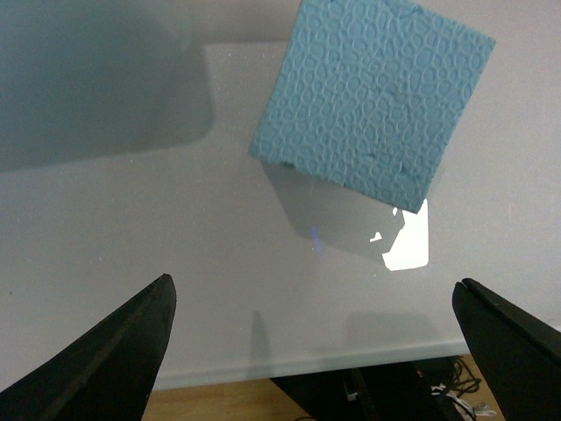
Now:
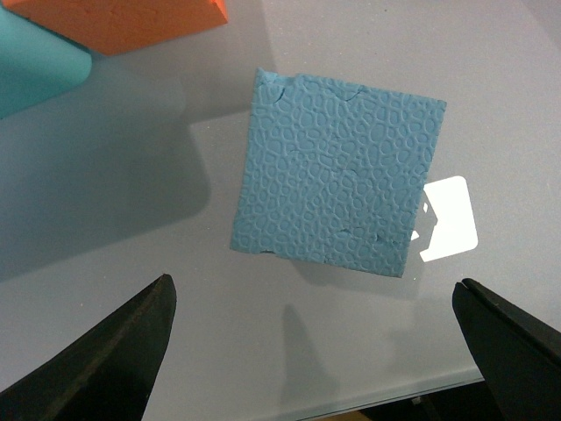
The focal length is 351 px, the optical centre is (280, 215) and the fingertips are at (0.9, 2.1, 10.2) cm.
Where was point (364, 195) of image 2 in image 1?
[397, 121]
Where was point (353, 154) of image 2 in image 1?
[395, 76]
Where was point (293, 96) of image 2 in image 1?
[346, 2]
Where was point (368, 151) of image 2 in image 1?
[410, 76]
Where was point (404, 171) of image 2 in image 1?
[441, 104]
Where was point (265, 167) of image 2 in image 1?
[303, 70]
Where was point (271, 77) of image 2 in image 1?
out of view
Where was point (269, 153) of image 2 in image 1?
[310, 57]
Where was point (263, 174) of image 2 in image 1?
[299, 78]
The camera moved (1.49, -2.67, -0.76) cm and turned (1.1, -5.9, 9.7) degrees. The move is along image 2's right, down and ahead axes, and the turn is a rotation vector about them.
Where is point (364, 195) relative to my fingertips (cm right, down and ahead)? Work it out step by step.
Match in image 1: (397, 121)
Lens distortion: small
Without the rotation = (397, 121) rotated by (-1.1, 5.9, -9.7) degrees = (420, 103)
Shift in y = 103 - 195 = -92 px
Pixels from centre = 103 - 215 = -112 px
Depth = (focal length * move down - pixels from centre * move ahead) / shift = (351 * (-2.67) - (-112) * (-0.76)) / (-92) = (-937.17 - 85.12) / (-92) = -1022.29 / (-92) = 11.1 cm
Right of the camera = (x - centre x) * depth / focal length = (364 - 280) * 11.1 / 351 = 2.7 cm
Down from the camera = (y - centre y) * depth / focal length = (195 - 215) * 11.1 / 351 = -0.6 cm
Offset = (right, down, depth) - fingertips = (2.7, -0.6, 11.1) - (0.9, 2.1, 10.2) = (1.8, -2.7, 0.9) cm
Between the fingers? no
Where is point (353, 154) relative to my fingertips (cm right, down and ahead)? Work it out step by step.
Match in image 1: (395, 76)
Lens distortion: small
Without the rotation = (395, 76) rotated by (-1.1, 5.9, -9.7) degrees = (410, 58)
Shift in y = 58 - 154 = -96 px
Pixels from centre = 58 - 215 = -157 px
Depth = (focal length * move down - pixels from centre * move ahead) / shift = (351 * (-2.67) - (-157) * (-0.76)) / (-96) = (-937.17 - 119.32) / (-96) = -1056.49 / (-96) = 11.0 cm
Right of the camera = (x - centre x) * depth / focal length = (353 - 280) * 11.0 / 351 = 2.3 cm
Down from the camera = (y - centre y) * depth / focal length = (154 - 215) * 11.0 / 351 = -1.9 cm
Offset = (right, down, depth) - fingertips = (2.3, -1.9, 11.0) - (0.9, 2.1, 10.2) = (1.4, -4.0, 0.8) cm
Between the fingers? no
